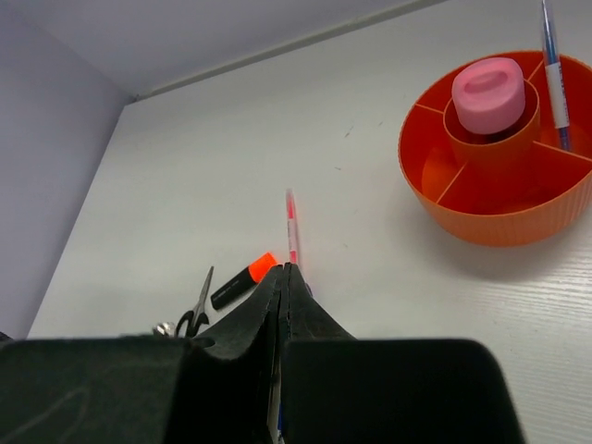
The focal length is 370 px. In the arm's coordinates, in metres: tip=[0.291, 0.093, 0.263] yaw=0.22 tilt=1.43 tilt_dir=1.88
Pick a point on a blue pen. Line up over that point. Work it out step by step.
Blue pen: pixel (551, 53)
Going straight down, the gripper lands at: (433, 361)
Gap right in the image ≈ 0.150 m
Gap up in the image ≈ 0.181 m
Image right, in the arm's axes = (cos(yaw), sin(yaw)) = (cos(0.22), sin(0.22)) = (0.976, 0.218)
Image up, in the arm's axes = (-sin(yaw), cos(yaw)) = (-0.218, 0.976)
Move = gap right × image right + gap up × image up = 0.150 × (0.976, 0.218) + 0.181 × (-0.218, 0.976) = (0.107, 0.209) m
Target = tip + move = (0.291, 0.093) + (0.107, 0.209) = (0.398, 0.302) m
Distance to move = √(0.107² + 0.209²) = 0.235 m
Lined up before moving (within 0.02 m)? 0.235 ≥ 0.02, so no
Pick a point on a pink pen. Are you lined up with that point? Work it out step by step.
Pink pen: pixel (290, 207)
Going straight down, the gripper lands at: (433, 361)
Gap right in the image ≈ -0.141 m
Gap up in the image ≈ 0.205 m
Image right, in the arm's axes = (cos(yaw), sin(yaw)) = (cos(0.22), sin(0.22)) = (0.976, 0.218)
Image up, in the arm's axes = (-sin(yaw), cos(yaw)) = (-0.218, 0.976)
Move = gap right × image right + gap up × image up = -0.141 × (0.976, 0.218) + 0.205 × (-0.218, 0.976) = (-0.182, 0.169) m
Target = tip + move = (0.291, 0.093) + (-0.182, 0.169) = (0.109, 0.262) m
Distance to move = √((-0.182)² + 0.169²) = 0.248 m
Lined up (within 0.02 m)? 0.248 ≥ 0.02, so no
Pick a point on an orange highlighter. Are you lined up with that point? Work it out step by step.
Orange highlighter: pixel (252, 277)
Going straight down, the gripper lands at: (433, 361)
Gap right in the image ≈ -0.192 m
Gap up in the image ≈ 0.117 m
Image right, in the arm's axes = (cos(yaw), sin(yaw)) = (cos(0.22), sin(0.22)) = (0.976, 0.218)
Image up, in the arm's axes = (-sin(yaw), cos(yaw)) = (-0.218, 0.976)
Move = gap right × image right + gap up × image up = -0.192 × (0.976, 0.218) + 0.117 × (-0.218, 0.976) = (-0.213, 0.072) m
Target = tip + move = (0.291, 0.093) + (-0.213, 0.072) = (0.078, 0.165) m
Distance to move = √((-0.213)² + 0.072²) = 0.225 m
Lined up (within 0.02 m)? 0.225 ≥ 0.02, so no
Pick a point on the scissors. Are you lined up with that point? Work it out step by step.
Scissors: pixel (196, 316)
Going straight down, the gripper lands at: (433, 361)
Gap right in the image ≈ -0.296 m
Gap up in the image ≈ 0.087 m
Image right, in the arm's axes = (cos(yaw), sin(yaw)) = (cos(0.22), sin(0.22)) = (0.976, 0.218)
Image up, in the arm's axes = (-sin(yaw), cos(yaw)) = (-0.218, 0.976)
Move = gap right × image right + gap up × image up = -0.296 × (0.976, 0.218) + 0.087 × (-0.218, 0.976) = (-0.308, 0.020) m
Target = tip + move = (0.291, 0.093) + (-0.308, 0.020) = (-0.017, 0.113) m
Distance to move = √((-0.308)² + 0.020²) = 0.309 m
Lined up (within 0.02 m)? 0.309 ≥ 0.02, so no
